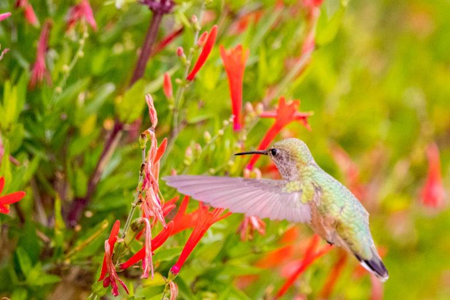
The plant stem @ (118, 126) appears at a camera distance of 46.0 cm.
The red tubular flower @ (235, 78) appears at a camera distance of 43.9 cm.
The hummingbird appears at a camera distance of 44.5 cm.
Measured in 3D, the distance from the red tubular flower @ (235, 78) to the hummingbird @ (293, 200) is 6.1 cm.
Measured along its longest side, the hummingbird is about 9.5 cm.
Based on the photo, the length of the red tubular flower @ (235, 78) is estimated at 3.6 cm.
